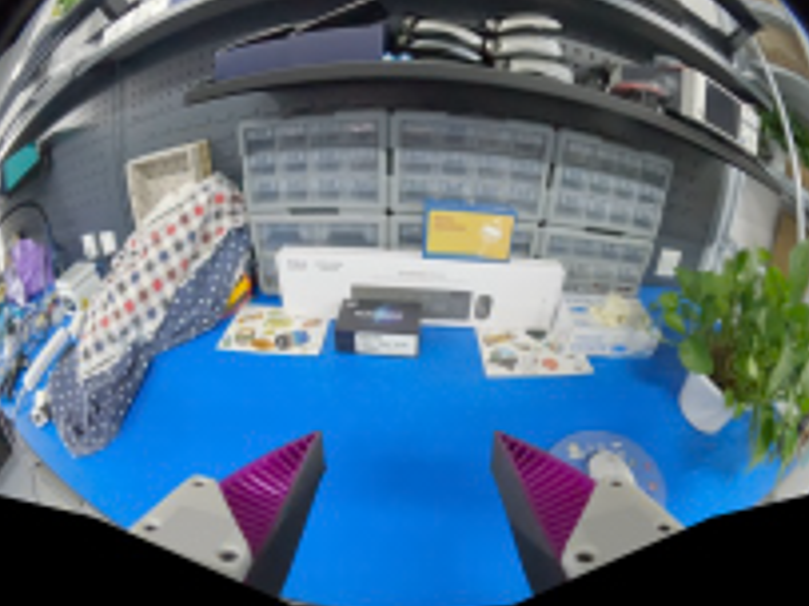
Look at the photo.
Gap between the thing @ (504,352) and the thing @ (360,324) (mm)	114 millimeters
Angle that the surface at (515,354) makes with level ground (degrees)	1°
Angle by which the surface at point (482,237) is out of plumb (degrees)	1°
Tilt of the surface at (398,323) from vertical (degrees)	85°
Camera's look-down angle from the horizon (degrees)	33°
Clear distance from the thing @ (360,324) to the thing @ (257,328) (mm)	39 millimeters
